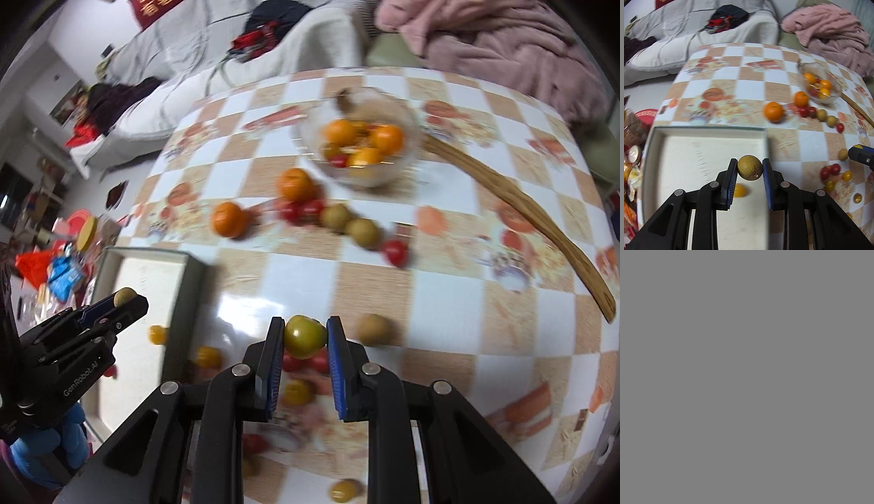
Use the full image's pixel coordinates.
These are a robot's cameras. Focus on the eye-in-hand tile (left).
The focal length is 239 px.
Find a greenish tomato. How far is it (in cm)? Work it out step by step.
Position in the image: (305, 336)
Edge pixels: (305, 315), (305, 360)
Apparent size = 360 - 315 = 45 px
Real size ≈ 2.2 cm
Depth = focal length × real size / apparent size = 239 × 2.2 / 45 = 11.7 cm
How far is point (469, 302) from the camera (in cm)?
16.2
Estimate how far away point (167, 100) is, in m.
0.841
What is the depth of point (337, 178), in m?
0.208
